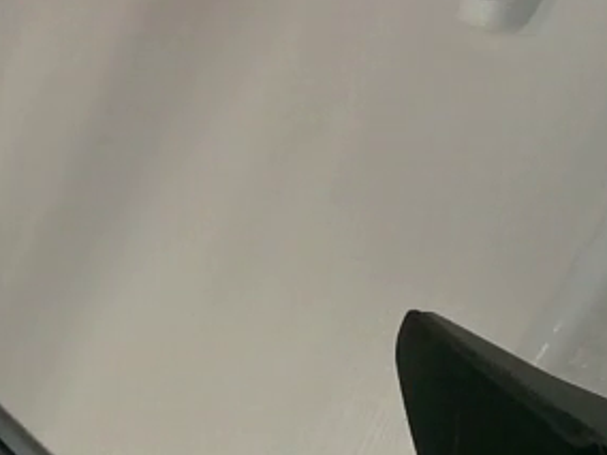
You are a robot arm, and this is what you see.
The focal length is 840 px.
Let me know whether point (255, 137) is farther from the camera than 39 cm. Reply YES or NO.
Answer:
YES
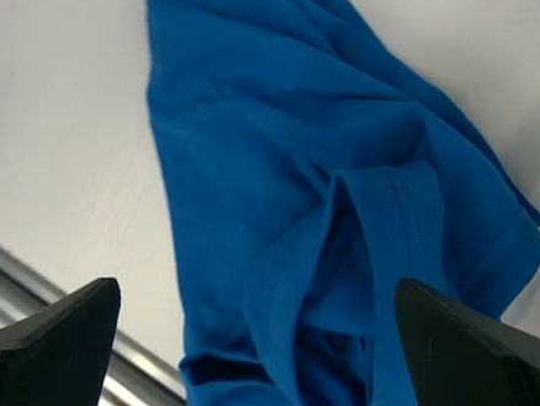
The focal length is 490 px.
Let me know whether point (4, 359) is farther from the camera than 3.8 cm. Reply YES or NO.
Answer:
YES
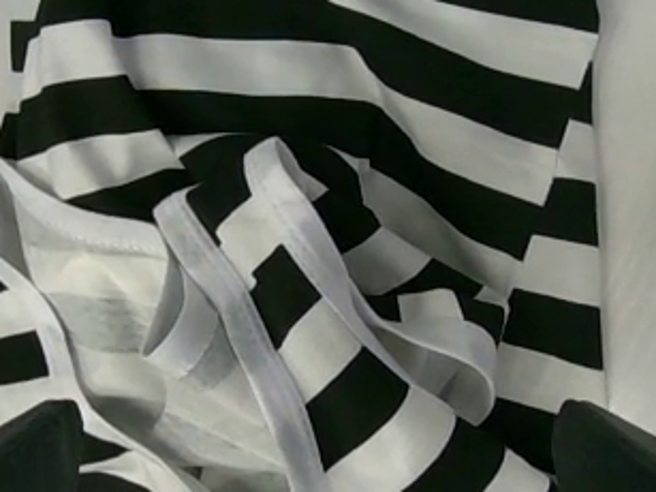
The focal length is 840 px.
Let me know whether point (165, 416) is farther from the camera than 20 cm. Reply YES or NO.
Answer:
YES
